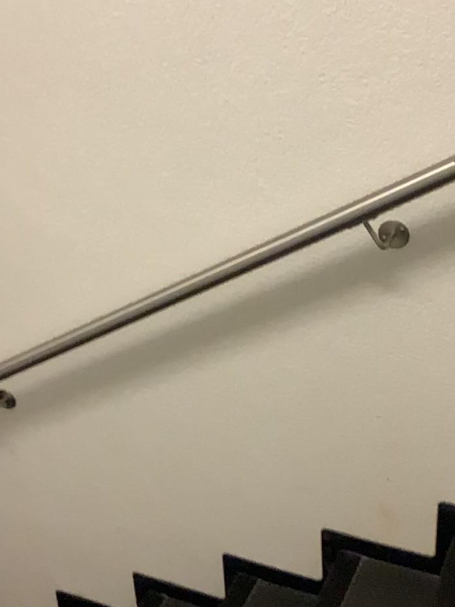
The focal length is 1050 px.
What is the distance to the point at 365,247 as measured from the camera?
6.48 feet

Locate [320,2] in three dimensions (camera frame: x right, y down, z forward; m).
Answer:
(0.16, -0.51, 1.76)

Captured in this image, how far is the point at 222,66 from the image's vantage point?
6.23 feet

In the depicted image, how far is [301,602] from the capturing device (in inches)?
98.1

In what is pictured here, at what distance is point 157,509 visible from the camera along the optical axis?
8.62ft

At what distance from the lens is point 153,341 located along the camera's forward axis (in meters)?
2.35

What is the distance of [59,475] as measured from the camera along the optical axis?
273cm

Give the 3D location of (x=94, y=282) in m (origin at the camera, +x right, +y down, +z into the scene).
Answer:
(-0.29, -0.05, 2.32)

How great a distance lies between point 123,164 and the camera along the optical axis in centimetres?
211

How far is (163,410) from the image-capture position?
96.4 inches

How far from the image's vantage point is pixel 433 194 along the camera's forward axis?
1.83m

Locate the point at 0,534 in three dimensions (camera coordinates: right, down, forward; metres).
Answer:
(-0.64, 0.65, 2.97)

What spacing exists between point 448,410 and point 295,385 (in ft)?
1.08
